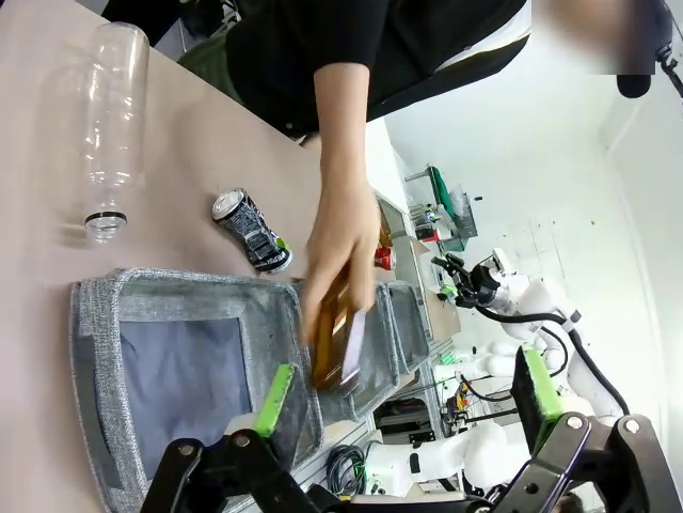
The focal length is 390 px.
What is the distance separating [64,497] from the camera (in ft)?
0.707

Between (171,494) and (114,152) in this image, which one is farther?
(114,152)

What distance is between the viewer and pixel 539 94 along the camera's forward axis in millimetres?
2517

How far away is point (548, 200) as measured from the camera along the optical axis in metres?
3.113

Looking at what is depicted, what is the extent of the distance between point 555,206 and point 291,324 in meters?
3.297

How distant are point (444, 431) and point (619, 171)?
2.704 m

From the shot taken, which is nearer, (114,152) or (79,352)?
(79,352)

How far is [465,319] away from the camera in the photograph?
3289mm

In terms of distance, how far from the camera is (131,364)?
0.329 m

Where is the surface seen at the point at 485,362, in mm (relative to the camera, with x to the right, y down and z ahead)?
(788, 554, 1990)

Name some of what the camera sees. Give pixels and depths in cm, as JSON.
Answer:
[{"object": "black can", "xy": [252, 228], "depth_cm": 51.4}]

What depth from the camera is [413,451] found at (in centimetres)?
94.5

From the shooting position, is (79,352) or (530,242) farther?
(530,242)

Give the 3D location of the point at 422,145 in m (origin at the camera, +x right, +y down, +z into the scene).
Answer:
(0.684, -0.993, 3.164)

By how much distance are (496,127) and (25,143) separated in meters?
3.250

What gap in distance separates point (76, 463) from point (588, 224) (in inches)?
142.86

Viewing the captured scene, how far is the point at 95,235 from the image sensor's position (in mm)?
305

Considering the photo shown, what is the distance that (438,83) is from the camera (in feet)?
2.341
